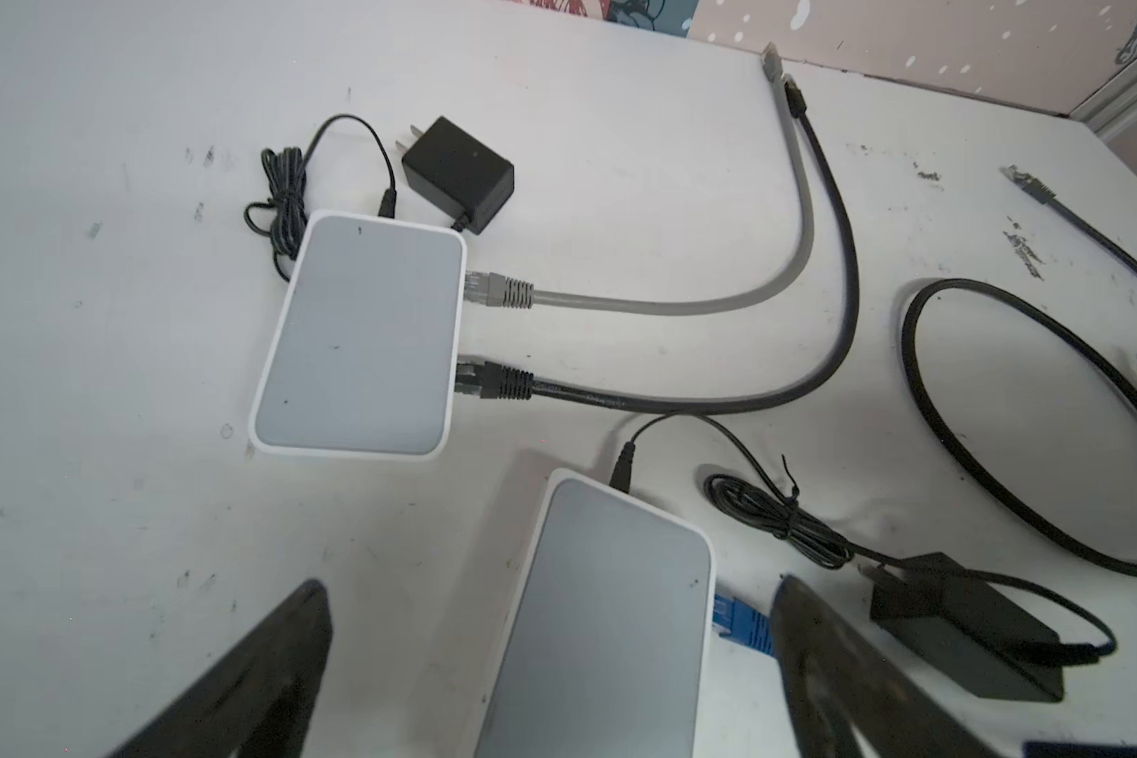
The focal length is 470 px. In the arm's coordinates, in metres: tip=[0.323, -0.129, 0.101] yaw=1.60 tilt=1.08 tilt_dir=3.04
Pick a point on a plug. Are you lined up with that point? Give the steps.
Plug: pixel (460, 175)
Where the gripper would land if lowered vertically: (482, 634)
Gap right in the image ≈ -0.028 m
Gap up in the image ≈ 0.187 m
Image right, in the arm's axes = (cos(yaw), sin(yaw)) = (cos(1.60), sin(1.60)) = (-0.029, 1.000)
Image up, in the arm's axes = (-sin(yaw), cos(yaw)) = (-1.000, -0.029)
Move = gap right * image right + gap up * image up = -0.028 * (-0.029, 1.000) + 0.187 * (-1.000, -0.029) = (-0.186, -0.033) m
Goal = tip + move = (0.323, -0.129) + (-0.186, -0.033) = (0.137, -0.162) m
Distance to move = sqrt((-0.186)^2 + (-0.033)^2) = 0.189 m
Lined up (within 0.02 m)? 0.189 >= 0.02, so no
